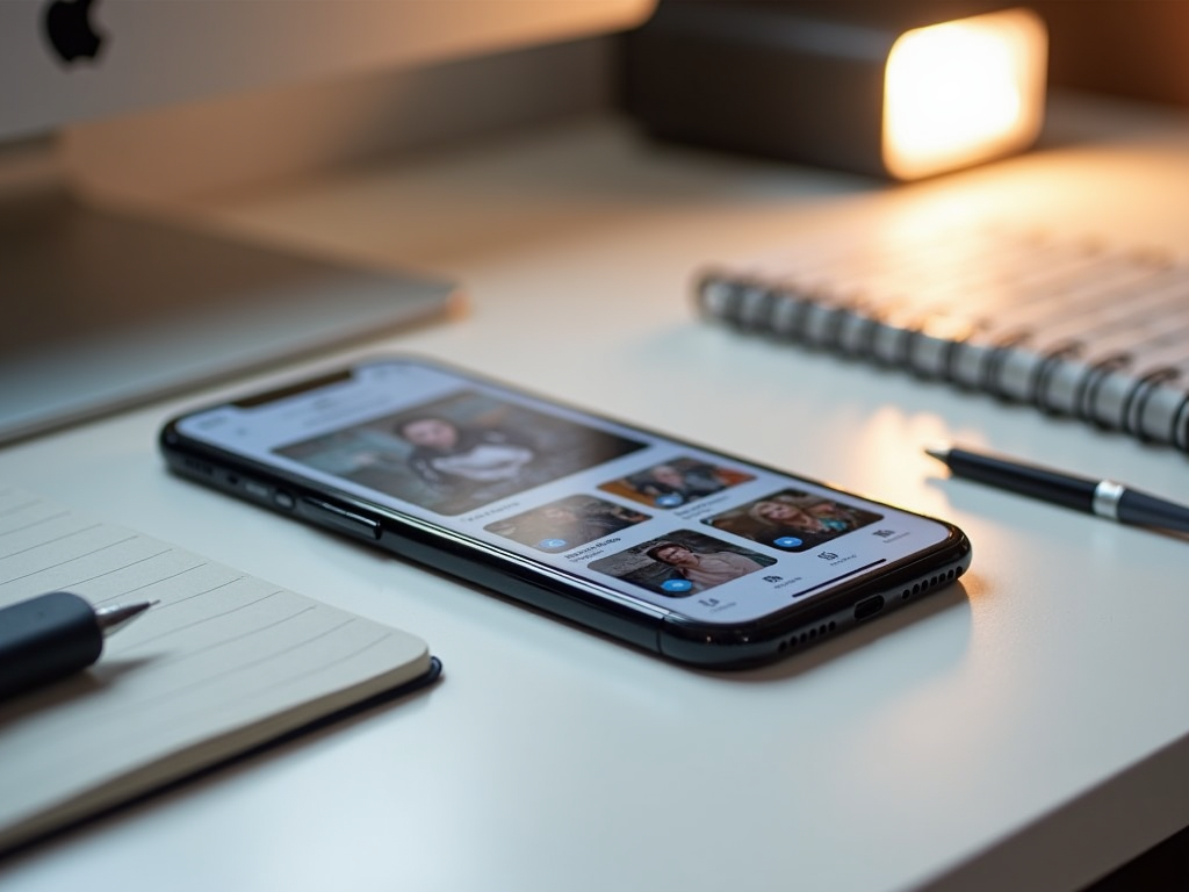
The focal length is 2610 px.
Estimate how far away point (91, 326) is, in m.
0.523
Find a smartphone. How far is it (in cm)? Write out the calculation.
Position in the image: (571, 511)
Endpoints: (172, 423), (957, 577)
Size in pixels = √((957 − 172)² + (577 − 423)²) = 800 px
Actual size ≈ 12.8 cm
Depth = focal length × actual size / size in pixels = 2610 × 12.8 / 800 = 41.8 cm
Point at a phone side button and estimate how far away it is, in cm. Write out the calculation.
Position in the image: (343, 518)
Endpoints: (301, 501), (379, 534)
Size in pixels = √((379 − 301)² + (534 − 501)²) = 85 px
Actual size ≈ 1.4 cm
Depth = focal length × actual size / size in pixels = 2610 × 1.4 / 85 = 43.0 cm
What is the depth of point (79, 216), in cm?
61.0
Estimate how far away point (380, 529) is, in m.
0.419
